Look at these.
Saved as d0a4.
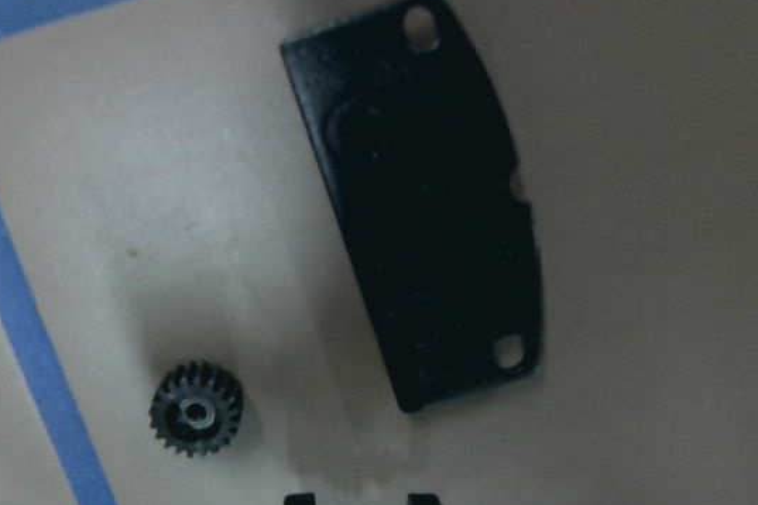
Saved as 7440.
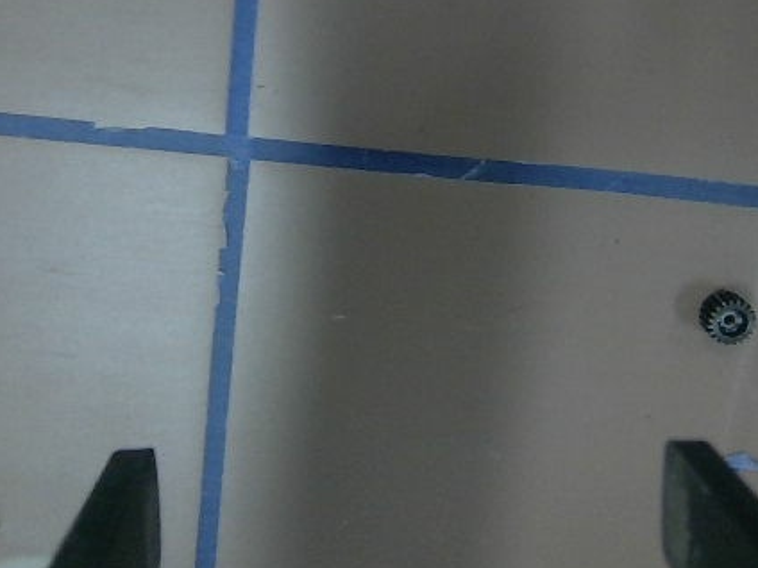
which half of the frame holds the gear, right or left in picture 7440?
Right
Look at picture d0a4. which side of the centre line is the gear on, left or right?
Left
